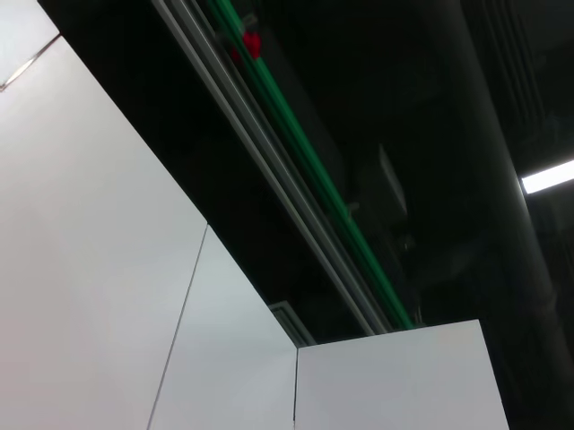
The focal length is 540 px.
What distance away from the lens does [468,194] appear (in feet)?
10.324

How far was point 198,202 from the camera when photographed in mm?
2987

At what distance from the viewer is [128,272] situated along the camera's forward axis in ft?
2.527

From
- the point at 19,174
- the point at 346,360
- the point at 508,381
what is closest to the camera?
the point at 19,174

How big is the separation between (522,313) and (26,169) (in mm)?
3681

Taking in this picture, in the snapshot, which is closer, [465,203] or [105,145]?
[105,145]

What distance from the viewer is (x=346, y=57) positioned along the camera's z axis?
105.44 inches

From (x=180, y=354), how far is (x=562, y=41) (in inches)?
108.17

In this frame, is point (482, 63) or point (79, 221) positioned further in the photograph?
point (482, 63)

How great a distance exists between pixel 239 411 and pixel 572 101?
2808mm

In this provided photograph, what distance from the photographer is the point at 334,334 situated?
11.645ft

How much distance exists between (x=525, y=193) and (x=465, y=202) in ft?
1.309

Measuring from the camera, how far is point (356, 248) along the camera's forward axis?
288.4 centimetres

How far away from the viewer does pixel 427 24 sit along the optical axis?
2560 millimetres

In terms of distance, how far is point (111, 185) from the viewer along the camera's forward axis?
2.645ft

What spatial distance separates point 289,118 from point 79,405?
6.351 ft

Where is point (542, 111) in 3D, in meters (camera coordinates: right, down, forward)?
(1.439, -0.585, 3.043)

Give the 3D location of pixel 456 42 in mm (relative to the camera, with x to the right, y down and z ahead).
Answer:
(828, -830, 2608)

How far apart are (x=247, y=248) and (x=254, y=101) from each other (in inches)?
42.14

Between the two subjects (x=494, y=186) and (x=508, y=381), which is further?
(x=508, y=381)

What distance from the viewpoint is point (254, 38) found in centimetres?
225.0

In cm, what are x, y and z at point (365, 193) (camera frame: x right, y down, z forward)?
(46.1, -13.3, 298.2)

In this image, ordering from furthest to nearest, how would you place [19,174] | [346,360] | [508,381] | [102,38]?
[508,381] → [102,38] → [346,360] → [19,174]
